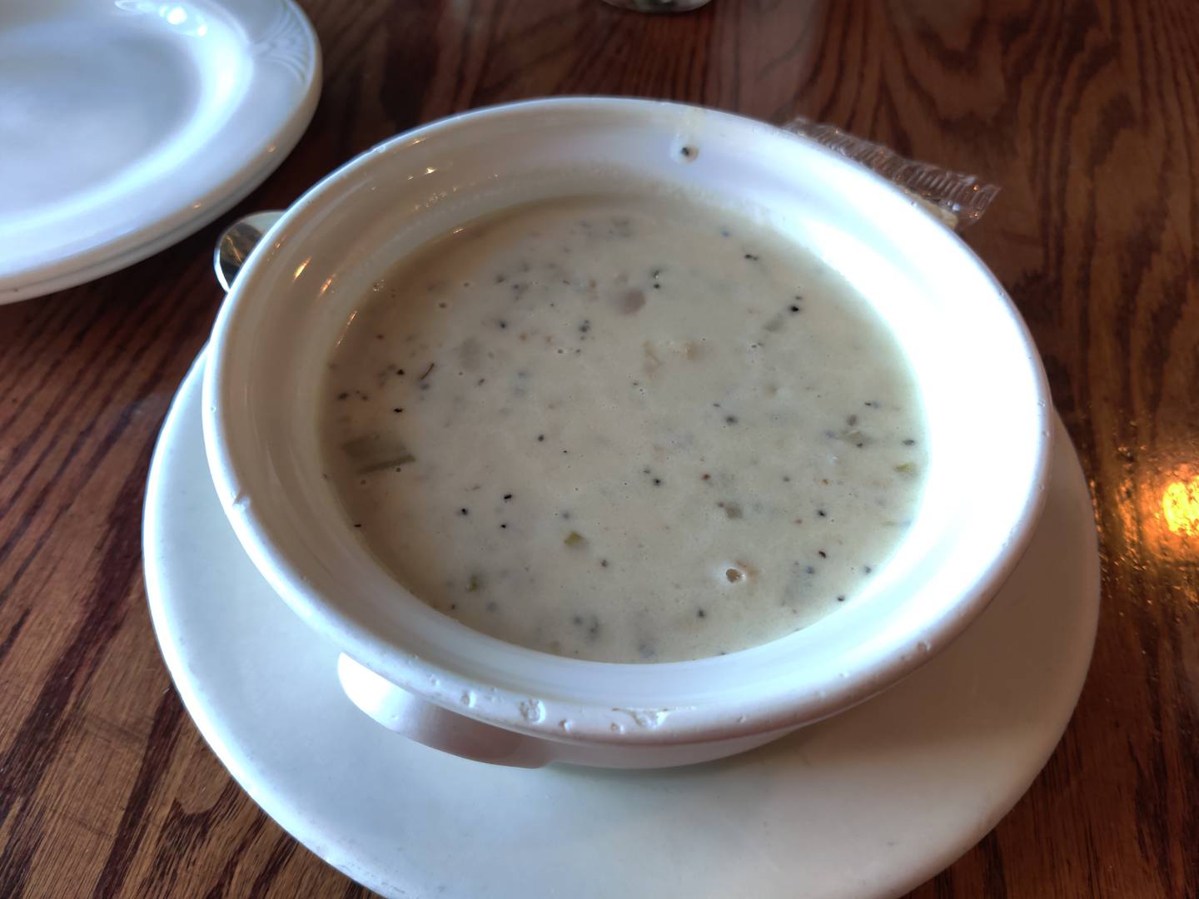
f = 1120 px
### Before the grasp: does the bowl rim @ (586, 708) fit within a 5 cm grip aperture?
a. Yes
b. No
b. No

